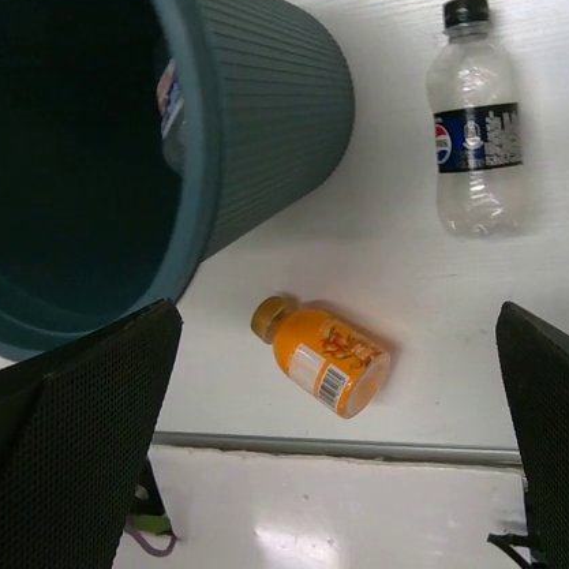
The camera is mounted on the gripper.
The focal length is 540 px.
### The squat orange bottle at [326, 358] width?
6.2 cm

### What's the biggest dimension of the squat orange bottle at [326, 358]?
12.4 cm

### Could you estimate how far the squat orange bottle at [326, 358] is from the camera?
41.6 cm

